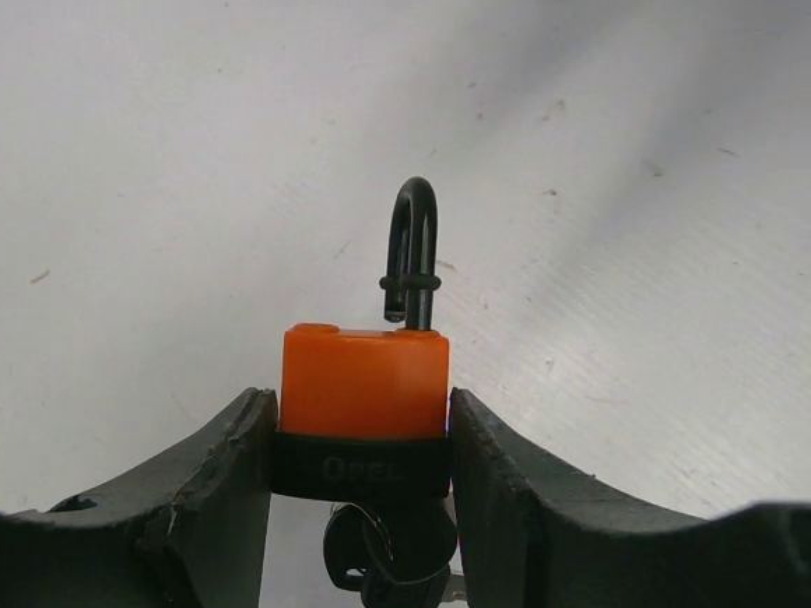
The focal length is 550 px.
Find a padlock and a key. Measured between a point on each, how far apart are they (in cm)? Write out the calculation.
Padlock: at (361, 436), depth: about 13.3 cm
Key: at (393, 603), depth: about 13.6 cm
Difference in the image plane: about 4.3 cm
Depth difference = 13.6 - 13.3 = 0.3 cm
Straight-line distance = sqrt(difference in the image plane^2 + depth difference^2) = sqrt(4.3^2 + 0.3^2) = 4.3 cm
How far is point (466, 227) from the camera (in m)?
0.23
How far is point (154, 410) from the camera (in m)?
0.23
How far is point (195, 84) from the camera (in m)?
0.27
